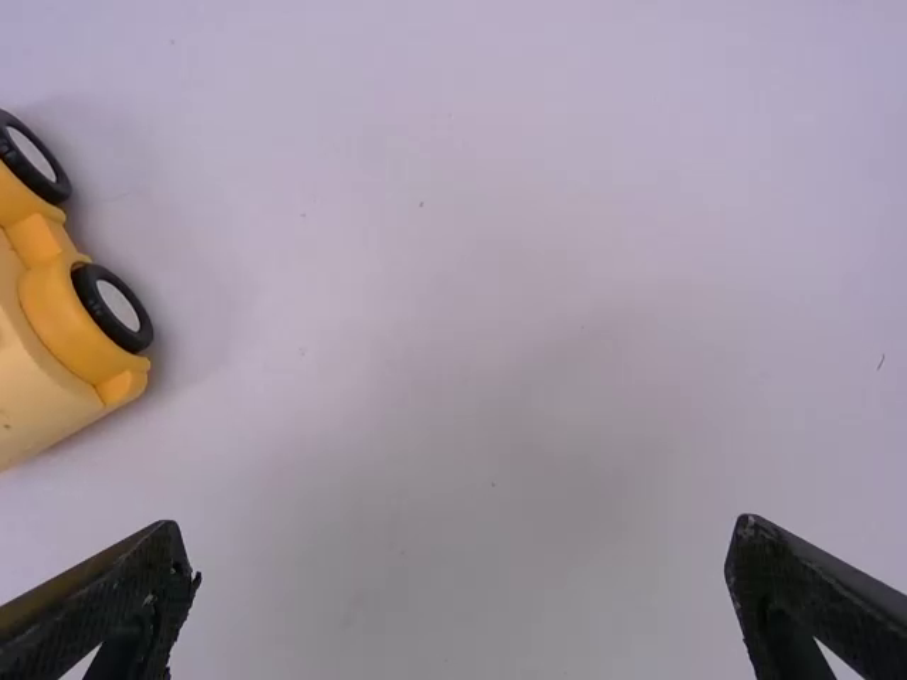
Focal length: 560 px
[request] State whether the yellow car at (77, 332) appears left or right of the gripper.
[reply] left
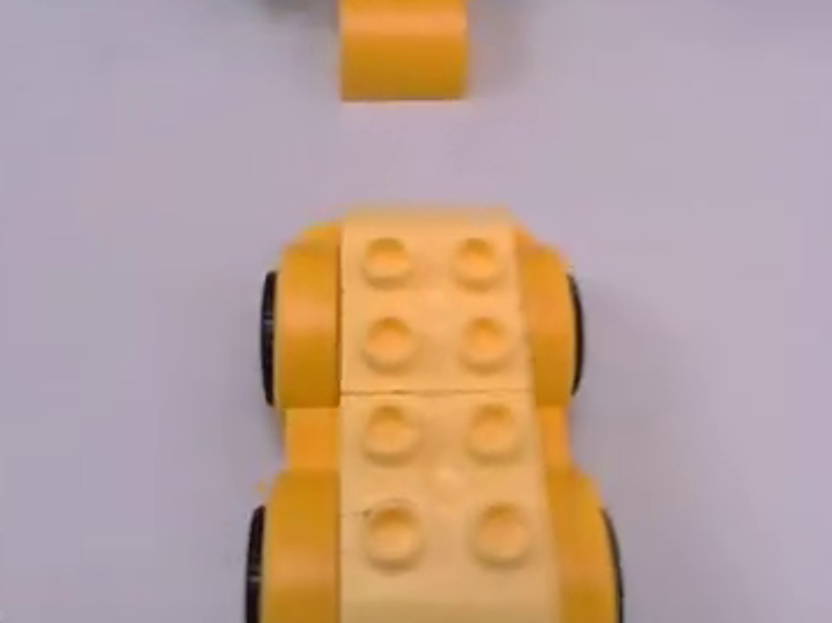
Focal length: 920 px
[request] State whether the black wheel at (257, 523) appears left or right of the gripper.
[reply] left
